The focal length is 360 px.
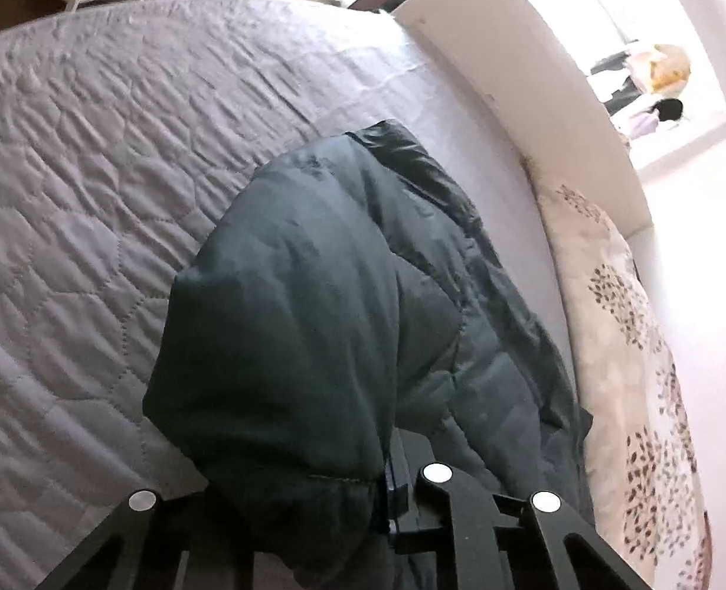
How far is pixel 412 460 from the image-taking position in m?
0.09

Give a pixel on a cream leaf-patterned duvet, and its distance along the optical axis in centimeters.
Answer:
[638,365], 79.7 centimeters

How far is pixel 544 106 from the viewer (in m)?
1.49

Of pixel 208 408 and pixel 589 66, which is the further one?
pixel 589 66

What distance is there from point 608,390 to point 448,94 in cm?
100.6

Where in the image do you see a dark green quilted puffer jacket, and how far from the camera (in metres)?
(324,306), 0.090 metres

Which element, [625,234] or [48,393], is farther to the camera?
[625,234]

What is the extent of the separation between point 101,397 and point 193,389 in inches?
3.84

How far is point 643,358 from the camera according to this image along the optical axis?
0.82 m

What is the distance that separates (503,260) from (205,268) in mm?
615

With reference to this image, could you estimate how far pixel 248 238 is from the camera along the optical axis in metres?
0.09

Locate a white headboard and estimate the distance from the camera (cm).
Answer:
(514,81), 145.5 cm

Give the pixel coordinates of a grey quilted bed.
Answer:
(24, 223)

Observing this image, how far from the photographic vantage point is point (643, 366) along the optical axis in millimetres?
802

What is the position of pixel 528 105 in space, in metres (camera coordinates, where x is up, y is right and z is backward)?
(0.974, 0.850, -1.512)

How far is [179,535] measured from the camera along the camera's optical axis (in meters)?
0.06

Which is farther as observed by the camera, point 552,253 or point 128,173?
point 552,253

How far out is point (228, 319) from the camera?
0.245 feet

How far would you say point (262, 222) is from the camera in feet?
0.32

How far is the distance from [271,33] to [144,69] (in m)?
0.26

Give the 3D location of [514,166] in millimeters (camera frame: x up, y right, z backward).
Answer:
(552, 647, -1366)
